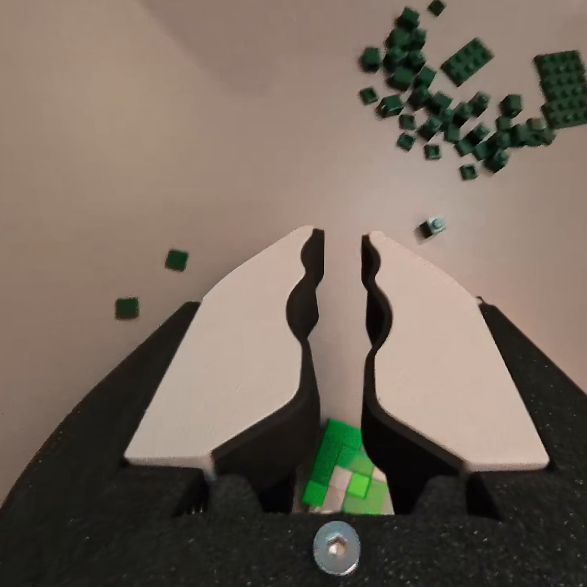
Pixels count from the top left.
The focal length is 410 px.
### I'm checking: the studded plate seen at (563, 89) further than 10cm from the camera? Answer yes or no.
Yes

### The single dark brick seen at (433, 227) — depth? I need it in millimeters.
194mm

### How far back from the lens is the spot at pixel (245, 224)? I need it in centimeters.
20cm

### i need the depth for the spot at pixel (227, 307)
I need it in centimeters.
10cm

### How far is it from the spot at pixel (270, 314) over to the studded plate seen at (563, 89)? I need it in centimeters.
25cm

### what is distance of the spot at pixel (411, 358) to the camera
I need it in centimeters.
8cm

